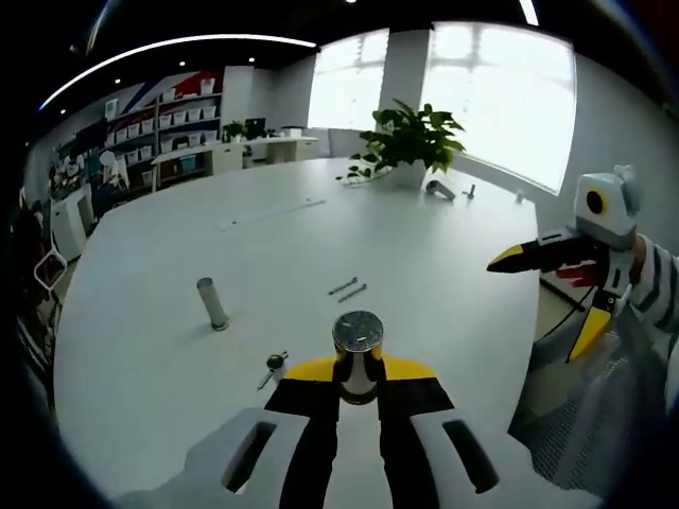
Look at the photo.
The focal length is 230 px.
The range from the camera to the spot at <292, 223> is 46.8 centimetres.
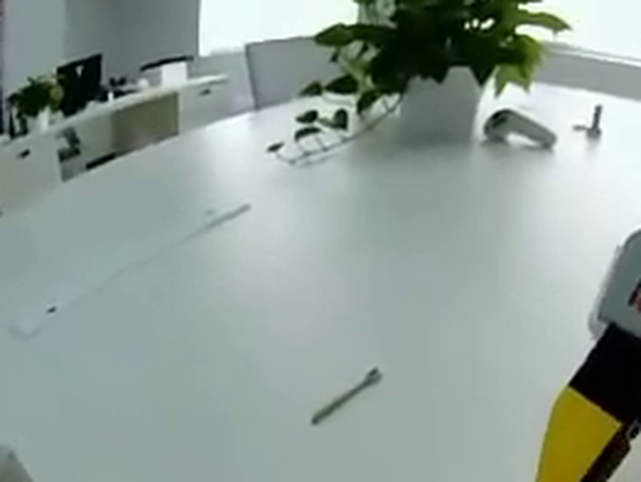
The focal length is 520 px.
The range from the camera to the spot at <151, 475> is 24.7 centimetres.
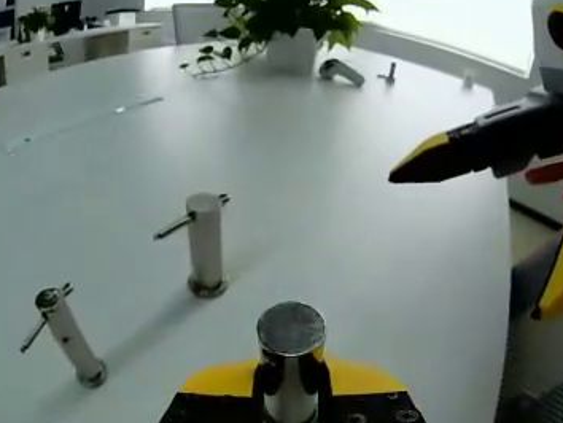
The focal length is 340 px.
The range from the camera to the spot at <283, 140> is 43.1 centimetres.
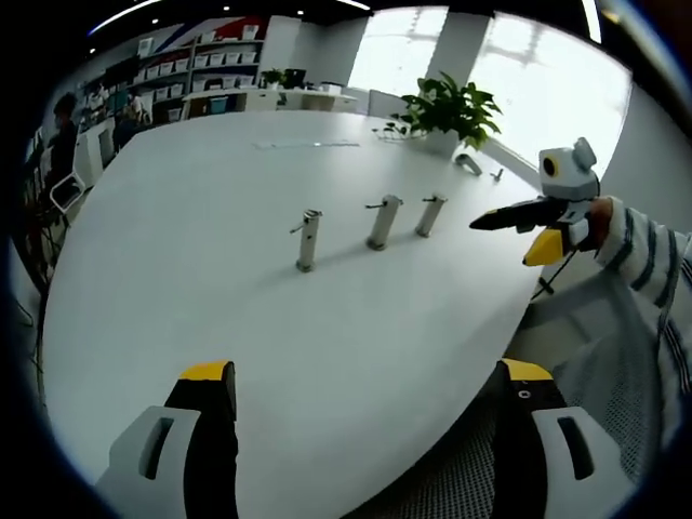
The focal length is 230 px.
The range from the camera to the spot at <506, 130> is 175.5 centimetres.
